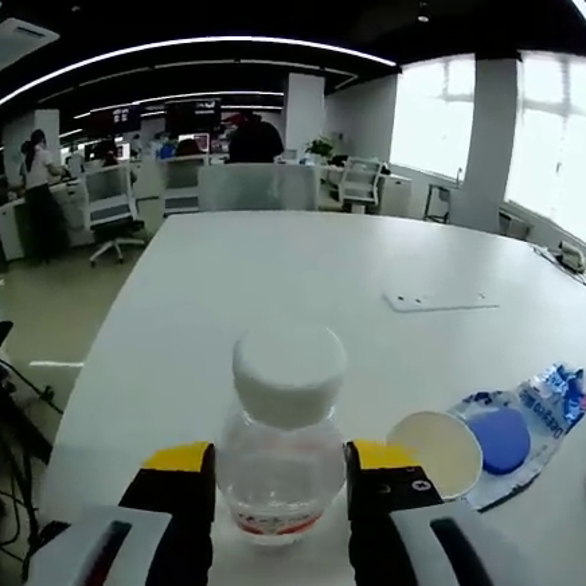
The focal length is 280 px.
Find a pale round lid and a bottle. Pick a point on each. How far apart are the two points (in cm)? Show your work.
Pale round lid: at (289, 368), depth ≈ 6.9 cm
Bottle: at (280, 453), depth ≈ 8.2 cm
Gap across the image ≈ 3.0 cm
Depth gap = 8.2 - 6.9 = 1.3 cm
Straight-line distance = sqrt(gap across the image^2 + depth gap^2) = sqrt(3.0^2 + 1.3^2) = 3.3 cm
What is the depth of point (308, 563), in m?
0.144
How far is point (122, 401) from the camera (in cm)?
25.0
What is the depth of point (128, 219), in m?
2.113
